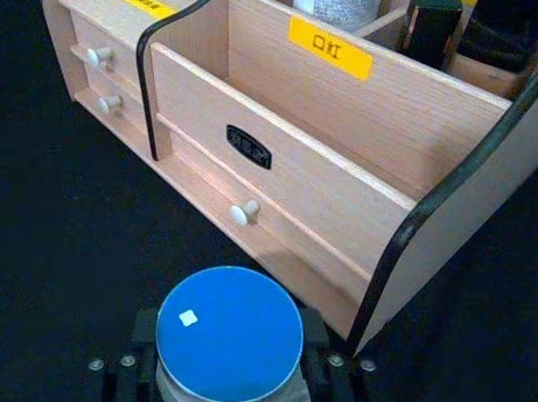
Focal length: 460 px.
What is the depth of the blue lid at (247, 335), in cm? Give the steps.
Physical size ≈ 4.6 cm
Edges: (156, 335), (302, 335)
Apparent size = 302 - 156 = 146 px
Depth = focal length · physical size / apparent size = 460 · 4.6 / 146 = 14.5 cm
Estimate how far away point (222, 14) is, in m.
0.27
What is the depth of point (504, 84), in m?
0.19
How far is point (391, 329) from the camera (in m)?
0.22
